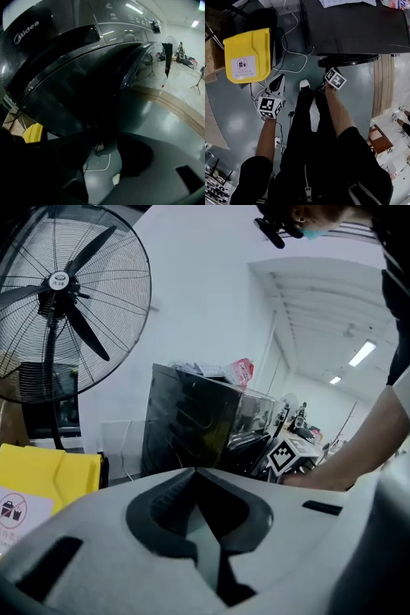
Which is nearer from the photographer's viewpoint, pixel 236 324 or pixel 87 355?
pixel 87 355

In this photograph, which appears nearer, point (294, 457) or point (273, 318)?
point (294, 457)

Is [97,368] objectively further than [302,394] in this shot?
No

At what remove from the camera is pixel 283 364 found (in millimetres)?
3792

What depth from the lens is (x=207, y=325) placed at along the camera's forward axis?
95.0 cm

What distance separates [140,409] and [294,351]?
4829mm

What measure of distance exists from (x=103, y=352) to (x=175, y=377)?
32.5cm

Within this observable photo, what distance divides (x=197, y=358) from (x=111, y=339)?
748mm

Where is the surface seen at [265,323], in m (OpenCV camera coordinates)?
(1.050, -1.446, 1.669)

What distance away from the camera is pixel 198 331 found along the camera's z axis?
0.920 m

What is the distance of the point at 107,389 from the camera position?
2.081ft

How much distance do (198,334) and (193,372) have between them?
28.43 inches

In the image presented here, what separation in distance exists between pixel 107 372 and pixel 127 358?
1.018ft

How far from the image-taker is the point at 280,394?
4.927m

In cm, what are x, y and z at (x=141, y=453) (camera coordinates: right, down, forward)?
(-44.5, 31.2, 75.8)

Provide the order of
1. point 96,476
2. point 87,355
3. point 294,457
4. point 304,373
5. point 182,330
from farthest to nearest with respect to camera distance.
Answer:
point 304,373, point 182,330, point 87,355, point 96,476, point 294,457

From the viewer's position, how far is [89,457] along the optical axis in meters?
0.270

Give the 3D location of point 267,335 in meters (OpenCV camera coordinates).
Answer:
(1.123, -1.309, 1.847)

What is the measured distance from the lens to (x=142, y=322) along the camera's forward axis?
1.449ft

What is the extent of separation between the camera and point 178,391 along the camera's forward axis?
379 mm

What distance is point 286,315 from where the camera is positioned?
1892 mm

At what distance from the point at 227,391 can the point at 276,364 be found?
12.807 ft

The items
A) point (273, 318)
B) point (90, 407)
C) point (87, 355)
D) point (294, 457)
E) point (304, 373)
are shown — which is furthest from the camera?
point (304, 373)
